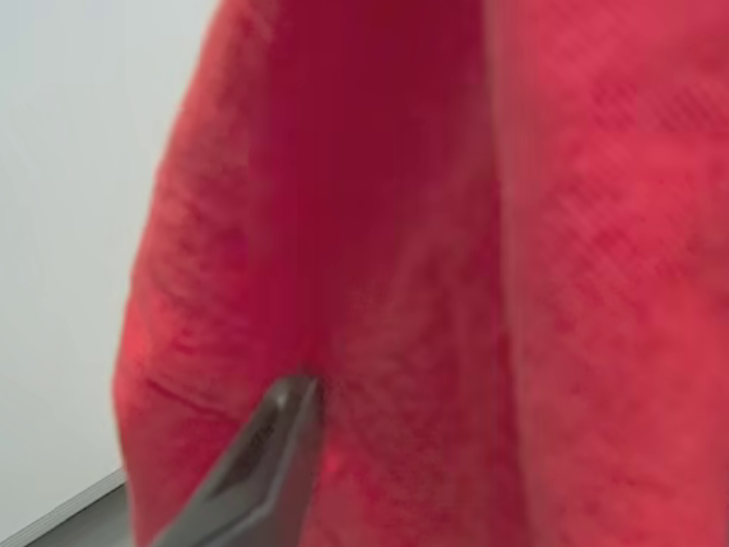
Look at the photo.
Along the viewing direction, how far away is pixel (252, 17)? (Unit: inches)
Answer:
3.7 in
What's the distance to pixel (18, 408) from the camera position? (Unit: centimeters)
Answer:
60.1 cm
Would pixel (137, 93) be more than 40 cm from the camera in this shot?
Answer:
Yes
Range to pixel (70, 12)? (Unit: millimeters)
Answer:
575 mm
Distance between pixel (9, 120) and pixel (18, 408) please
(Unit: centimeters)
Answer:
21.5 cm
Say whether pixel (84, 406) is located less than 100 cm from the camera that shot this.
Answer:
Yes
